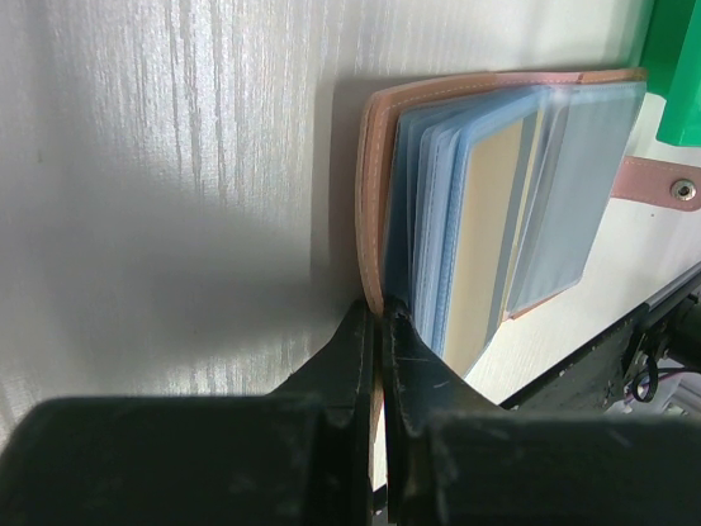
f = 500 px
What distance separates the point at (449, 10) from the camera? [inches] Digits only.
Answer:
4.8
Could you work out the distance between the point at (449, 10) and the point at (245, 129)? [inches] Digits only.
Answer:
2.5
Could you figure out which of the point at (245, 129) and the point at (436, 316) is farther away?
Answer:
point at (436, 316)
